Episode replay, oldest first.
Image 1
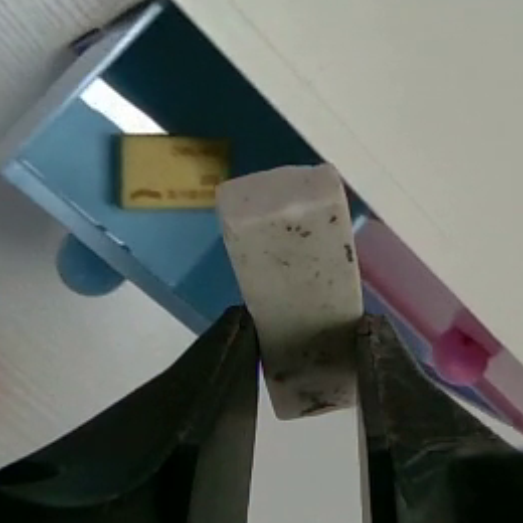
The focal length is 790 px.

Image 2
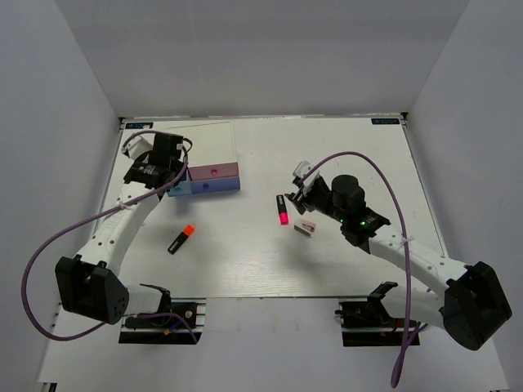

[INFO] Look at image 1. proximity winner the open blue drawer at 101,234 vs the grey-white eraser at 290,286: grey-white eraser
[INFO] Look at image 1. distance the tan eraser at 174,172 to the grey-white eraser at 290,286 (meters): 0.110
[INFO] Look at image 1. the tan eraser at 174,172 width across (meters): 0.022
